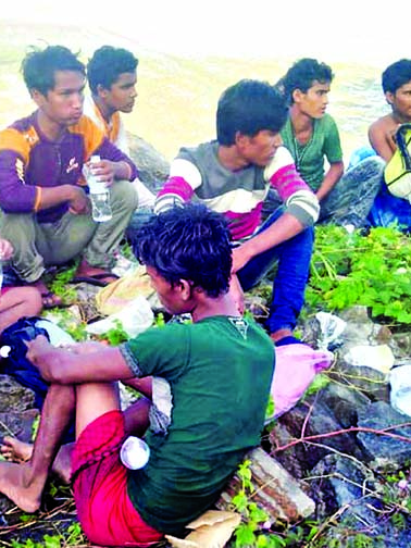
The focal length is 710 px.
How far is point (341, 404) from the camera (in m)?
3.672
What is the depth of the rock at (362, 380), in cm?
394.7
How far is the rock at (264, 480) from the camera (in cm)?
271.3
